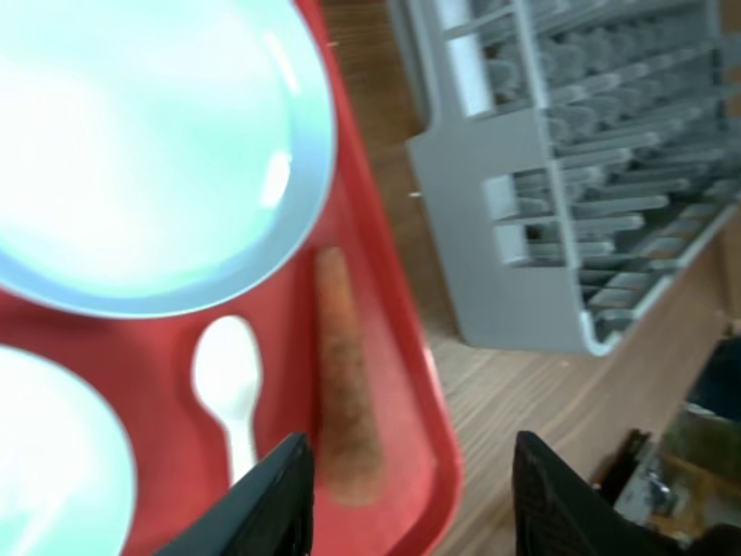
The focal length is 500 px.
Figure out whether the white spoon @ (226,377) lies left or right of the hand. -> Left, as far as I can tell.
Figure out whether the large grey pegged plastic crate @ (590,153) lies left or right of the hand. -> Right, as far as I can tell.
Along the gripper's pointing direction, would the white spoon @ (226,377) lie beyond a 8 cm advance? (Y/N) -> Y
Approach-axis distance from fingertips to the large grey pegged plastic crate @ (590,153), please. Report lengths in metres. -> 0.363 m from the fingertips.
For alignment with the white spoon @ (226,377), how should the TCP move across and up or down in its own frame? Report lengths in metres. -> Go 0.094 m to the left and 0.079 m down.
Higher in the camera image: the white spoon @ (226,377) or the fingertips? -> The white spoon @ (226,377) is higher in the camera image.
